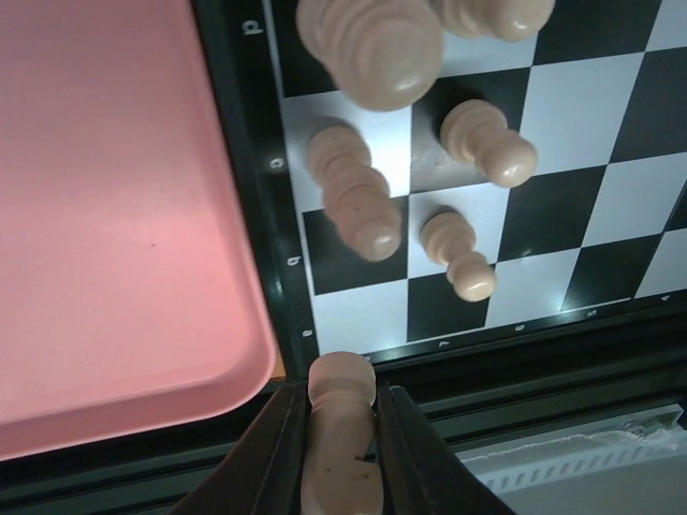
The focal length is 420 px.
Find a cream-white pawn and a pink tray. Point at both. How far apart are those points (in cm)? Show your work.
Cream-white pawn: pixel (366, 217), depth ~ 7.8 cm
Pink tray: pixel (134, 322), depth ~ 14.7 cm
Difference in the image plane ~ 8.3 cm
Depth difference = 14.7 - 7.8 = 6.9 cm
Total distance = sqrt(difference in the image plane**2 + depth difference**2) = sqrt(8.3**2 + 6.9**2) = 10.8 cm
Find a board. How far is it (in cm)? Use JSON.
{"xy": [583, 244], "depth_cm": 14.6}
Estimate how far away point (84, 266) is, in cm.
13.0
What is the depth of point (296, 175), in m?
0.112
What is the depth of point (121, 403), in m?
0.167
